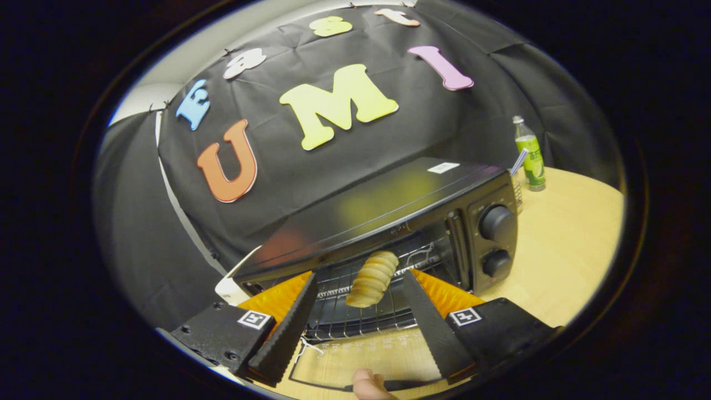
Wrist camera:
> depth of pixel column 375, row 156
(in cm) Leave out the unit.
50.7
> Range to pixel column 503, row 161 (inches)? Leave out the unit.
19.1
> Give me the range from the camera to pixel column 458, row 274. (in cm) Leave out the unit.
15.8
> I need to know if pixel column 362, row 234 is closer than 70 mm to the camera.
no
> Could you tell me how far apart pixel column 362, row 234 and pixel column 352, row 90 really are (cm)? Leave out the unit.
58.6
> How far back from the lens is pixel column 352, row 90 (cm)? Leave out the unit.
48.5
